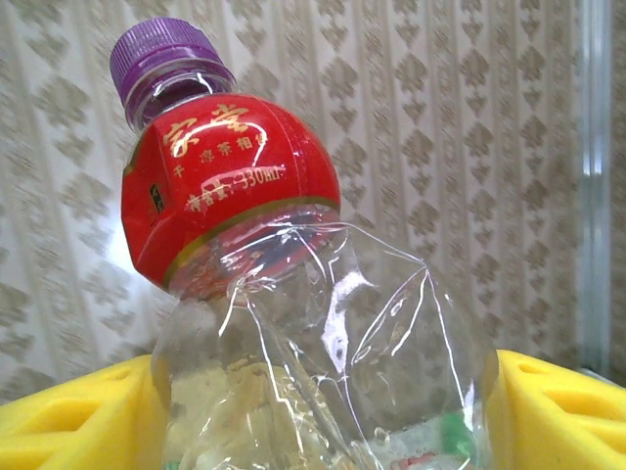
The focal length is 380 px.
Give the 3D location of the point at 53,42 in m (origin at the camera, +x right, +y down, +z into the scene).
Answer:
(-0.363, -0.266, 0.520)

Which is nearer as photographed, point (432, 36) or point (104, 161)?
point (104, 161)

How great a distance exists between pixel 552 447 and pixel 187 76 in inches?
4.52

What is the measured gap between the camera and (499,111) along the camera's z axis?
0.760 meters

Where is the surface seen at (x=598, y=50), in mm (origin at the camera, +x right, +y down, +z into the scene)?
(579, -380, 775)

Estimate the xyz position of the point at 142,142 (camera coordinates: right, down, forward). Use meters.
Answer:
(-0.040, -0.022, 0.088)

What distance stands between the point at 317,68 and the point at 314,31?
0.057 meters

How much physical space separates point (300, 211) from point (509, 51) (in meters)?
0.843

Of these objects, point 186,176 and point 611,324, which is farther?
point 611,324

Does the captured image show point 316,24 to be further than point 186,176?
Yes

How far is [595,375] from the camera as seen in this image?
2.926ft

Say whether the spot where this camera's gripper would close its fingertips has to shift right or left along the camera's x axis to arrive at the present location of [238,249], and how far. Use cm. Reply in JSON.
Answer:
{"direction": "left", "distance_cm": 1.8}

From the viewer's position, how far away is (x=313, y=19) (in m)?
0.623

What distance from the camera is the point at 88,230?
1.867ft

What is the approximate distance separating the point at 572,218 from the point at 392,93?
529 millimetres

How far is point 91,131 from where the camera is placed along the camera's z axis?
1.807 feet

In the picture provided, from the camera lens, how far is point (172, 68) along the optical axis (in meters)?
0.099

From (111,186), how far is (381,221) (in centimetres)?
46.0

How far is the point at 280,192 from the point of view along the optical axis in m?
0.084

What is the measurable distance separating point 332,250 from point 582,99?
0.972 m

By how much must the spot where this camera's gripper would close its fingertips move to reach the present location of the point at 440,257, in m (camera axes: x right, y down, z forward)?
(0.250, 0.009, 0.676)

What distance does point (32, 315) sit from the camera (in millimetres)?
563

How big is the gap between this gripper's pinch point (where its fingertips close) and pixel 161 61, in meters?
0.091

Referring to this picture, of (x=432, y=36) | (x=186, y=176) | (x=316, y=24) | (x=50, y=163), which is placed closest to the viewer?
(x=186, y=176)

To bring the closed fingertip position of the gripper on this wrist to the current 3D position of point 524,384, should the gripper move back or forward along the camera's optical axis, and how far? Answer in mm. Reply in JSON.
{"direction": "back", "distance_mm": 18}

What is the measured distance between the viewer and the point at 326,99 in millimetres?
650

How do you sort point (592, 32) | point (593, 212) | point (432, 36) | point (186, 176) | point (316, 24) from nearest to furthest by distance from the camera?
1. point (186, 176)
2. point (316, 24)
3. point (432, 36)
4. point (592, 32)
5. point (593, 212)
